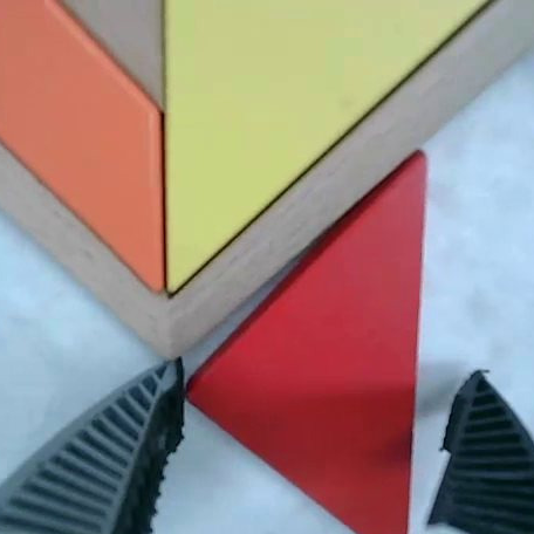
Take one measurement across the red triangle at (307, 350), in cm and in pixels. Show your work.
Real span ≈ 4.2 cm
Edges: (222, 345), (417, 357)
Span in the image = √((417 − 222)² + (357 − 345)²) = 195 px
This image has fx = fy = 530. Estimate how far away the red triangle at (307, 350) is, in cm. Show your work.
Depth = focal length × real span ÷ span in the image = 530 × 4.2 ÷ 195 = 11.4 cm
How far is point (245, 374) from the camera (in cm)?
11.7
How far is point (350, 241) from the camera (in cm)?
10.6
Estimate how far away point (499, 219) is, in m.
0.109
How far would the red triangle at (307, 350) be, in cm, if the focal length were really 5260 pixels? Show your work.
Depth = focal length × real span ÷ span in the image = 5260 × 4.2 ÷ 195 = 113.3 cm
